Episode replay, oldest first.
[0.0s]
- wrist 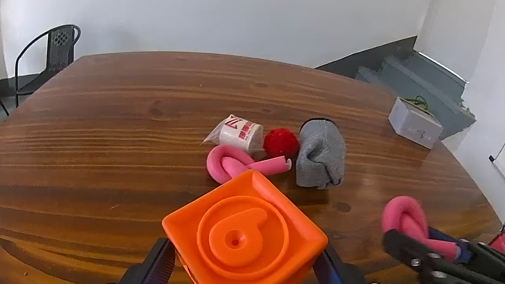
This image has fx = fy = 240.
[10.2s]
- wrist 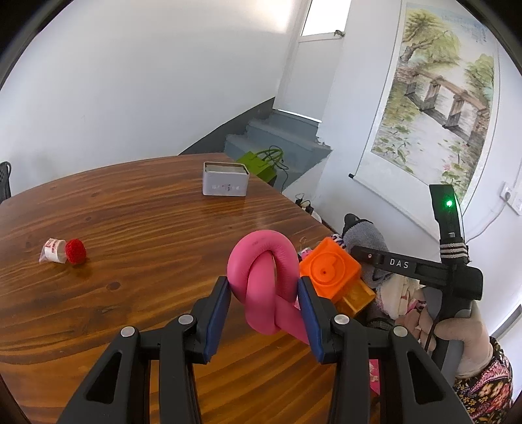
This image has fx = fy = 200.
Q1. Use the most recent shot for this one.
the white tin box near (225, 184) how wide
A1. 4.3 inches

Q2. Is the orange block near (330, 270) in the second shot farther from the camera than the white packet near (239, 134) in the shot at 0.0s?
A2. nope

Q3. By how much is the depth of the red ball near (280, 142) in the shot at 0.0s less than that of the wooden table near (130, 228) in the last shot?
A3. 2.3 inches

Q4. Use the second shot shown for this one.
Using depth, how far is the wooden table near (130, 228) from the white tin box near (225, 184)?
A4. 9.4 inches

